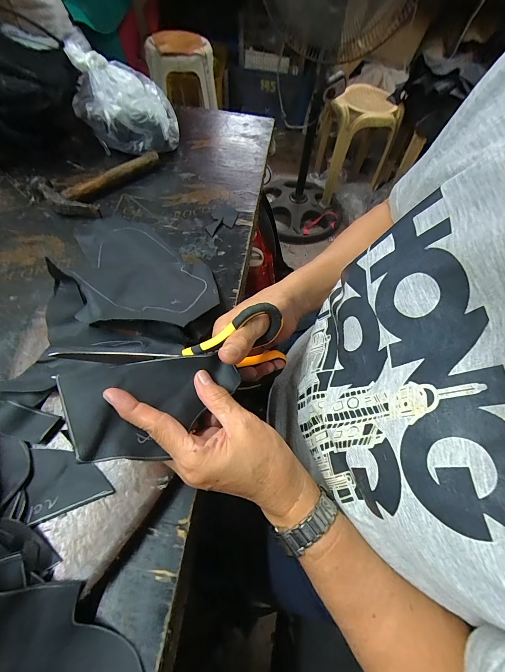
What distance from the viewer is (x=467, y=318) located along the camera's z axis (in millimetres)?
161

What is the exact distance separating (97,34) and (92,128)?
6.093 ft

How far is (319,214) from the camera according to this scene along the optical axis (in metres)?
1.527

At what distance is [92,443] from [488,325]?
0.246 metres

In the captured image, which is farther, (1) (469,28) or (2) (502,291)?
(1) (469,28)

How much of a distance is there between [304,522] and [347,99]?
1541 millimetres

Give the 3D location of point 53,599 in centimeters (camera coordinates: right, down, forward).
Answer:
(-13.7, 18.2, 20.3)

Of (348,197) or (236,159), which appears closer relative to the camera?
(236,159)

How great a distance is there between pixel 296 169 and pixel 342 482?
1.807m

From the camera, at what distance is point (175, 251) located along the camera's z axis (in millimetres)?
415

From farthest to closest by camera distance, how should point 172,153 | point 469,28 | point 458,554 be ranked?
point 469,28 > point 172,153 > point 458,554

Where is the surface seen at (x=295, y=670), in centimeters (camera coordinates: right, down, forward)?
(5.4, 42.5, 37.6)

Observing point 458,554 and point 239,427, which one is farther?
point 239,427

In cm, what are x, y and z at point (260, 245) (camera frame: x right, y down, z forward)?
(2.3, -24.4, 80.0)

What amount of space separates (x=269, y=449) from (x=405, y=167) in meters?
1.679

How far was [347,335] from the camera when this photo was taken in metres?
0.241

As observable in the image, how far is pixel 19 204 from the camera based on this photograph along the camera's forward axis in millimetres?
449

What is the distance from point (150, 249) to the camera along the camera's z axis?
0.408 m

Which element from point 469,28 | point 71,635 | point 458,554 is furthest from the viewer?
point 469,28

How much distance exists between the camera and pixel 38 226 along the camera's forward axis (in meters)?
0.424

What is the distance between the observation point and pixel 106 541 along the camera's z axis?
0.226 metres

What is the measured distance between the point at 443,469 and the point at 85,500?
0.256 meters

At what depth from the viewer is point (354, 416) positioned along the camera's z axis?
206mm
